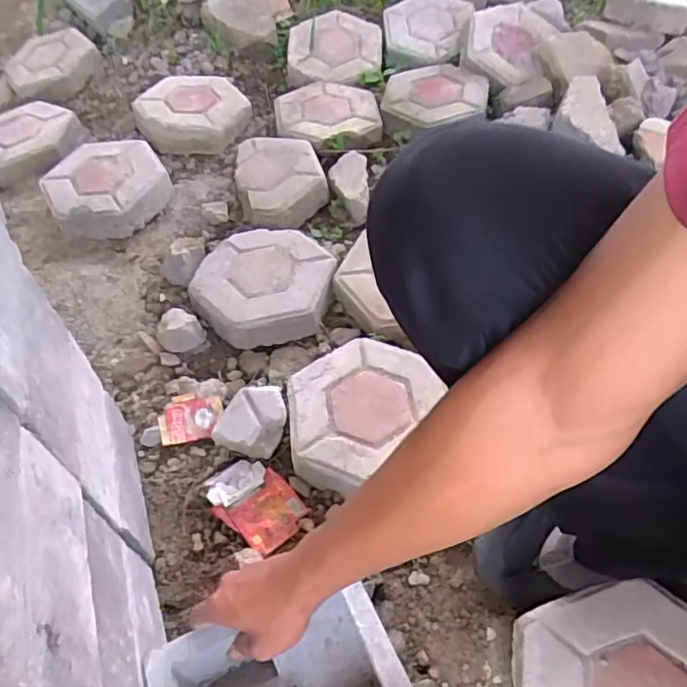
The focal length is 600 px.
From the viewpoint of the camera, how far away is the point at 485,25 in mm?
1254

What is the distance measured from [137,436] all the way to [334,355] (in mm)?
282

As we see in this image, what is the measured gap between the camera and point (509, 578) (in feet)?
1.967

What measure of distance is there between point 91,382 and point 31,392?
216 millimetres

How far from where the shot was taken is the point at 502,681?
1.870ft

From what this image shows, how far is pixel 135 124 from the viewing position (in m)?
1.133

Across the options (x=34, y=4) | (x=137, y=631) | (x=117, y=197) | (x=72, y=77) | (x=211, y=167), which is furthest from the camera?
(x=34, y=4)

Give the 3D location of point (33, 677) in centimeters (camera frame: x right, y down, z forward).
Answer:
(-16.9, 18.3, 32.5)

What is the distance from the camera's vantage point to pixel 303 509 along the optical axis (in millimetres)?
695

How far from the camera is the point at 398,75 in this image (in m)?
1.221

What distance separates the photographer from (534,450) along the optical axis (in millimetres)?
317

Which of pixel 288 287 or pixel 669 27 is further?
pixel 669 27

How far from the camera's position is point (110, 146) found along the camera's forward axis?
1.024m

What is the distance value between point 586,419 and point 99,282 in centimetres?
81.9

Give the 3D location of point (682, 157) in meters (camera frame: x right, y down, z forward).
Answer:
(0.142, -0.078, 0.249)

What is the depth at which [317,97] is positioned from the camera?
1.173 metres

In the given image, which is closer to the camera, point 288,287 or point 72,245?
point 288,287

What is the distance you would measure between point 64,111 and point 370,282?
0.708 meters

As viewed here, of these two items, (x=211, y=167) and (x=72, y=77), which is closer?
(x=211, y=167)

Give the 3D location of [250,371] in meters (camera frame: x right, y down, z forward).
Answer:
(-0.129, 0.039, 0.832)

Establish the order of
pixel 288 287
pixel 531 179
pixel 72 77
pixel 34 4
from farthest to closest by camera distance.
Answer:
pixel 34 4, pixel 72 77, pixel 288 287, pixel 531 179

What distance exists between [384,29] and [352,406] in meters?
0.939

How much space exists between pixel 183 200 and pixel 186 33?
51.4cm
